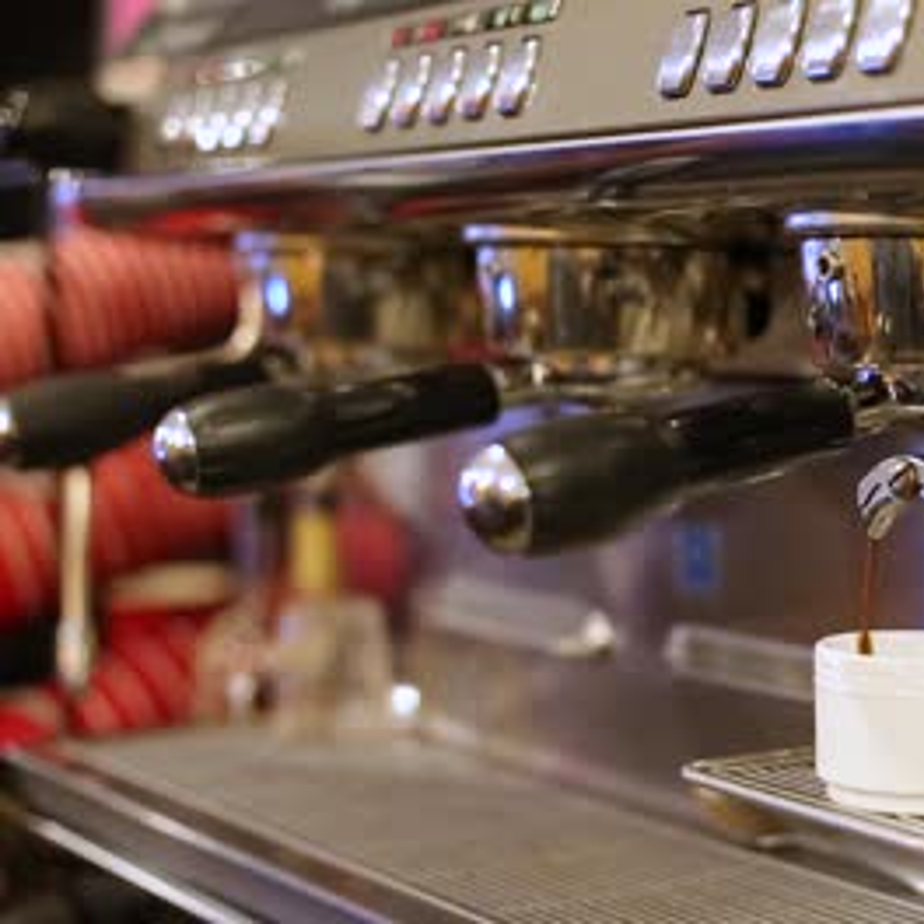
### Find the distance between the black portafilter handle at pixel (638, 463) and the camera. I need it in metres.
I'd estimate 0.879 metres.

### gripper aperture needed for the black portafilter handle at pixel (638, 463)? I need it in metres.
About 0.027 metres across.

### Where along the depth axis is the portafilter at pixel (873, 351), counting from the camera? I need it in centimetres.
I'd estimate 94.6 centimetres.

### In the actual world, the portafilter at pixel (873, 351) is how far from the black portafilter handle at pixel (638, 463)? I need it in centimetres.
My estimate is 10.0 centimetres.

